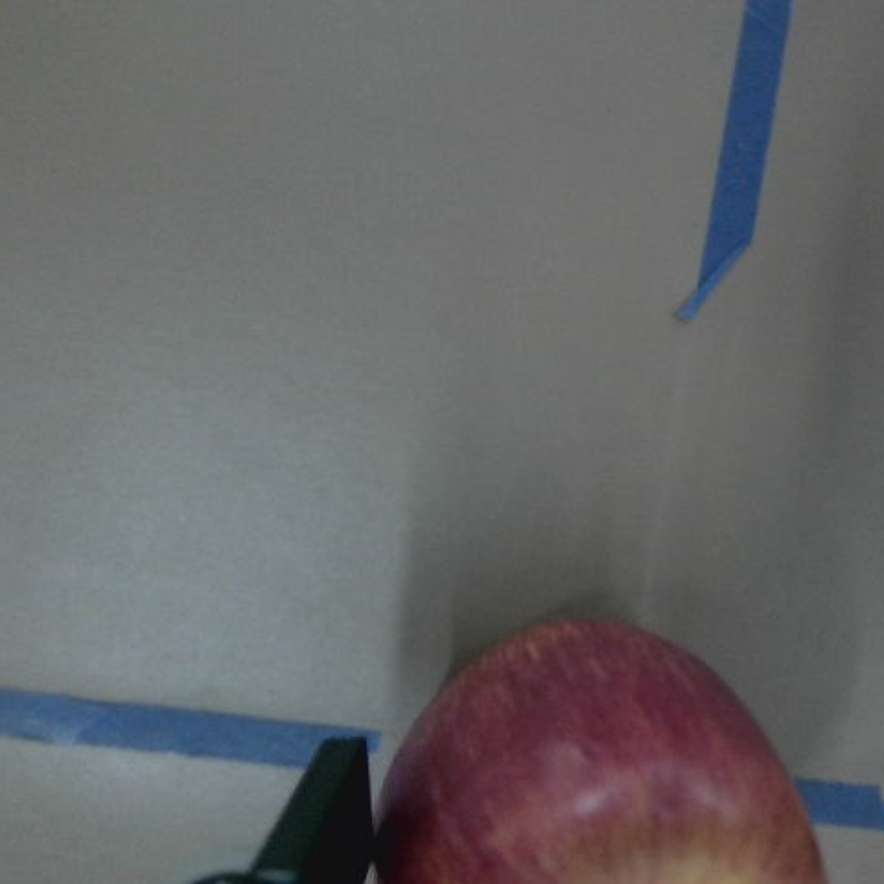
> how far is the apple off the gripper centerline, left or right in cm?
Left: 0.8 centimeters
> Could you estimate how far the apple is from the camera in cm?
~13.2 centimeters
